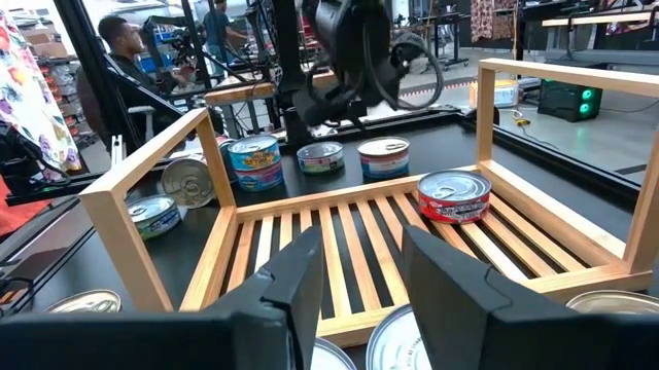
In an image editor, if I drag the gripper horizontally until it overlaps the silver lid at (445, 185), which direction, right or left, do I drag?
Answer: right
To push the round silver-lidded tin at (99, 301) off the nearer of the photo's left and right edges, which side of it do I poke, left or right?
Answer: right
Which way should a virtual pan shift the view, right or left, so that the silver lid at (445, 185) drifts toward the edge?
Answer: left
